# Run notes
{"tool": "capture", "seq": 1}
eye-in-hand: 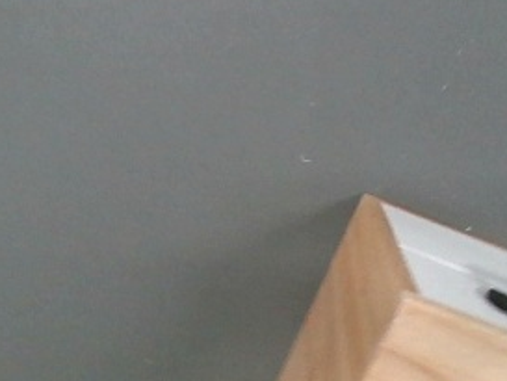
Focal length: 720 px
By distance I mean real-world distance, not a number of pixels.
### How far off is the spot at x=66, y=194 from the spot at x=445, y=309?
Approx. 0.339m.

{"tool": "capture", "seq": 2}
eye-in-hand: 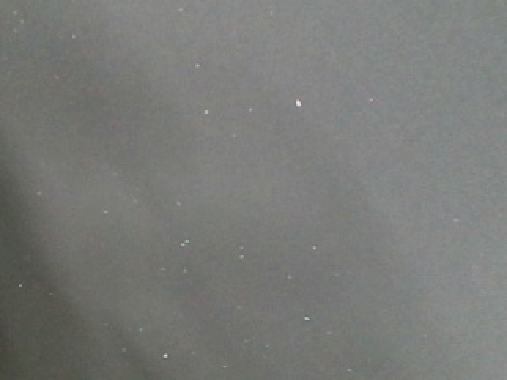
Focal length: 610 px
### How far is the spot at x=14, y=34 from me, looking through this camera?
Approx. 0.256m.

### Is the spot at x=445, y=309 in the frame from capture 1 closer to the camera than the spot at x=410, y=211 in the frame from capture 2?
No.

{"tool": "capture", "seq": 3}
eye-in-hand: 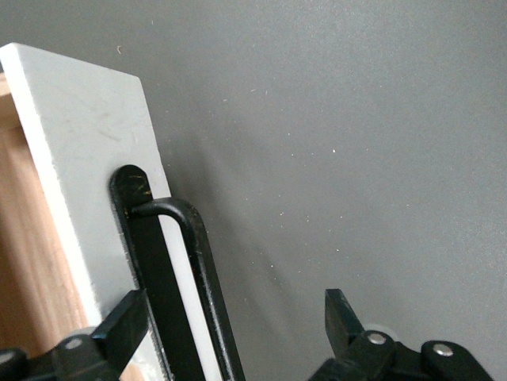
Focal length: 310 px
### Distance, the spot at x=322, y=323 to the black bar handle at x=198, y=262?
Approx. 0.214m.

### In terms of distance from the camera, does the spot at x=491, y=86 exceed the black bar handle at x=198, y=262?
Yes.

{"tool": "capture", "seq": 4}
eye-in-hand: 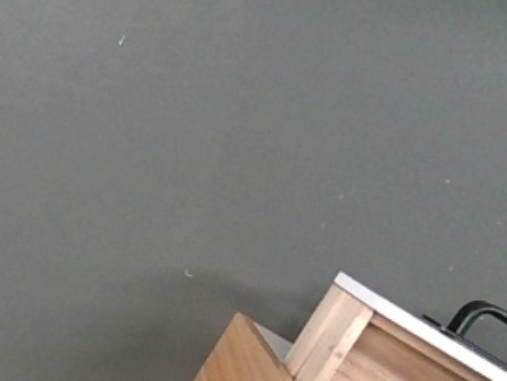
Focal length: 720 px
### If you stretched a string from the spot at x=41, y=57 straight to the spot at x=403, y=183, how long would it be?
Approx. 0.327m.

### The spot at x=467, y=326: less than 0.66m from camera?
Yes.

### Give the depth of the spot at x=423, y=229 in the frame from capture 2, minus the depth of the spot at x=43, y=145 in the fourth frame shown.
-0.323m.

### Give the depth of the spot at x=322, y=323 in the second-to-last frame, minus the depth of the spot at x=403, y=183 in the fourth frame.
-0.339m.

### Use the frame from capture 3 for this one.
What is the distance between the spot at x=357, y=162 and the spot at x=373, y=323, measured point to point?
Approx. 0.162m.

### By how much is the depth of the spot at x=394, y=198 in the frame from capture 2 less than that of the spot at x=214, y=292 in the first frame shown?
0.354m.

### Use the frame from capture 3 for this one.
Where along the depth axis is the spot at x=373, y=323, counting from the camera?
Approx. 0.307m.

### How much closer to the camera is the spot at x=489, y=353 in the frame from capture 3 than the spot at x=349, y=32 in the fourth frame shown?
0.347m.

